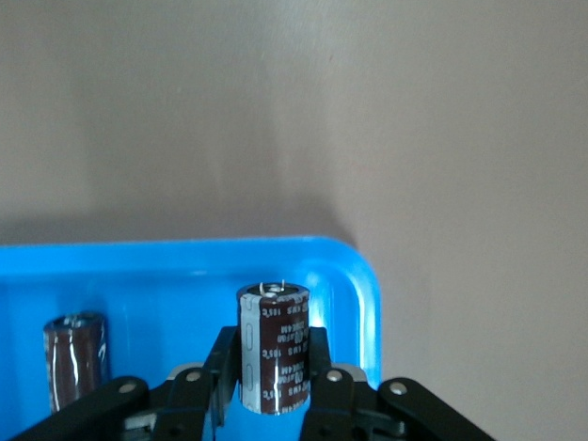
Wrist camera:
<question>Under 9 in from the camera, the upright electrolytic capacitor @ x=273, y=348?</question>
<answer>Yes</answer>
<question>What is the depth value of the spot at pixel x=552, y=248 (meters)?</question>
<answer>Roughly 0.229 m.</answer>
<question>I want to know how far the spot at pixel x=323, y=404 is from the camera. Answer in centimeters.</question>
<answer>The depth is 9.7 cm.</answer>
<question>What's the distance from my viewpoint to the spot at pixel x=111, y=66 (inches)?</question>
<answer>8.2 in.</answer>
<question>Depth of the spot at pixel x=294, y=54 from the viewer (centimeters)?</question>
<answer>Around 21.1 cm.</answer>
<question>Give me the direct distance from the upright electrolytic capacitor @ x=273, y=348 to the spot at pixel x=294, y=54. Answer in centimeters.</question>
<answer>roughly 16.3 cm</answer>
